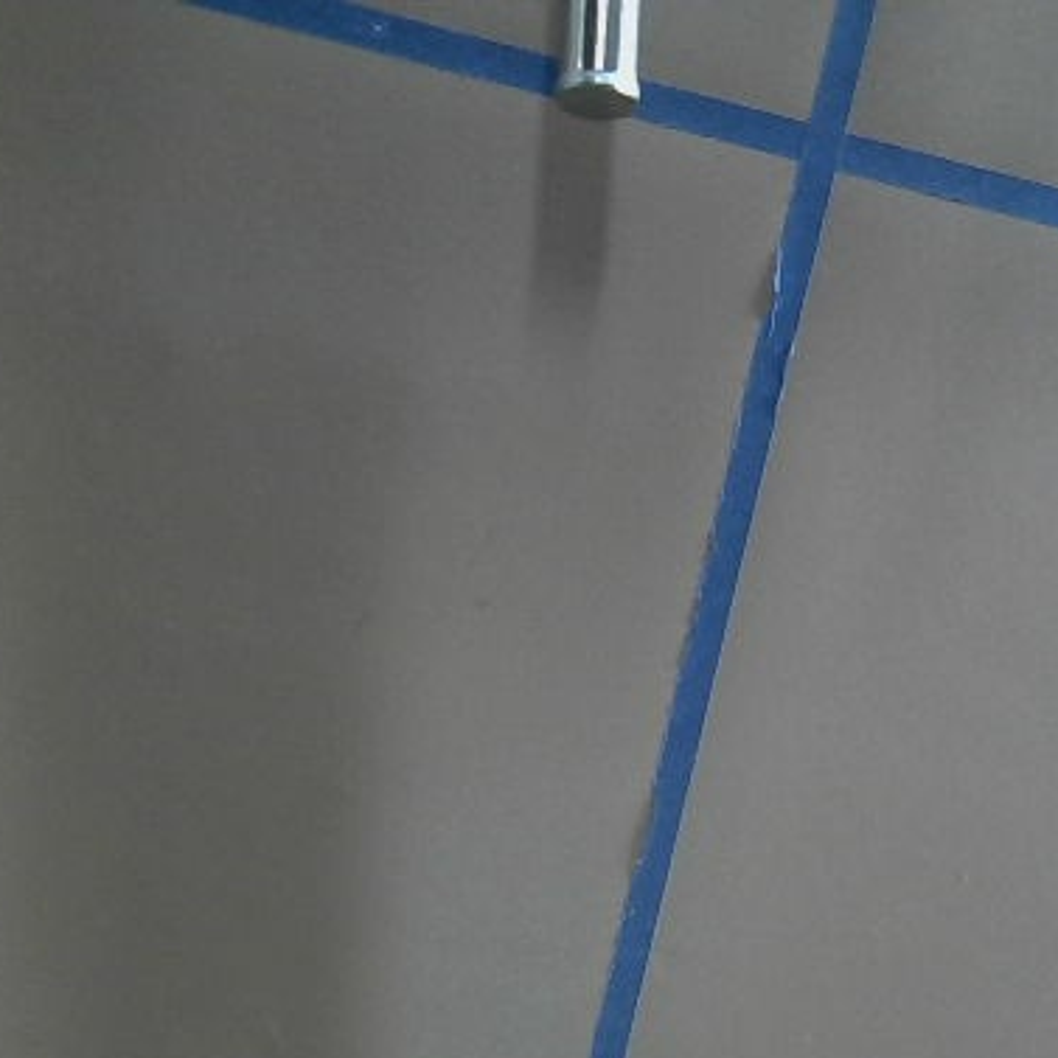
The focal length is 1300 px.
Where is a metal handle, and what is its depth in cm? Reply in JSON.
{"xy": [599, 85], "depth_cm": 27.9}
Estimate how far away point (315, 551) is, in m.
0.347
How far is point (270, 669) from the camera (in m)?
0.350
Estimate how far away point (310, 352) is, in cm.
34.0
